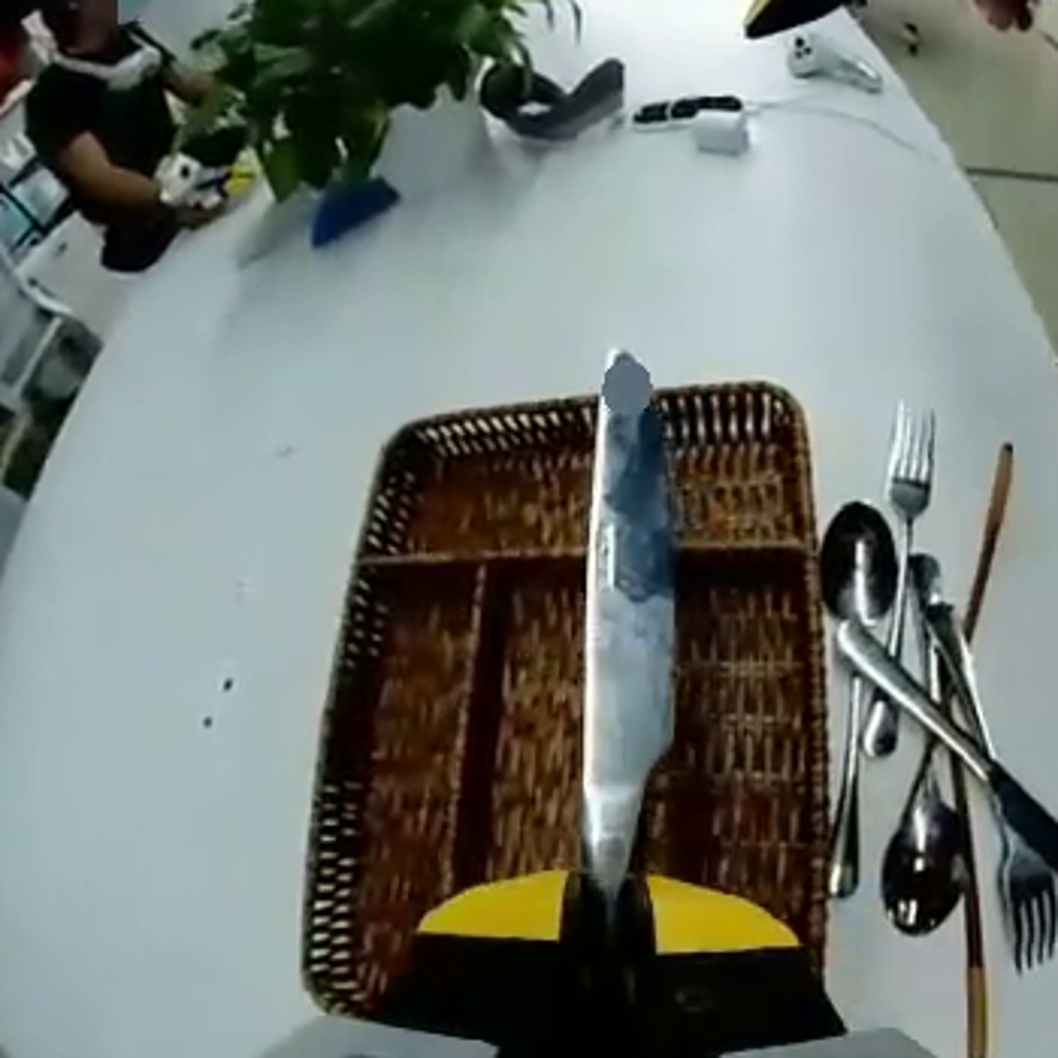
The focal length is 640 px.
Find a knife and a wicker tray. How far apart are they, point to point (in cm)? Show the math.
Knife: pixel (624, 615), depth ~ 13.0 cm
Wicker tray: pixel (409, 720), depth ~ 35.6 cm
Offset across the image ~ 14.7 cm
Depth offset = 35.6 - 13.0 = 22.6 cm
Total distance = sqrt(offset across the image**2 + depth offset**2) = sqrt(14.7**2 + 22.6**2) = 27.0 cm
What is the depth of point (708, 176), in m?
0.510
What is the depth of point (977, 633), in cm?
30.4
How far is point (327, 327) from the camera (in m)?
0.551
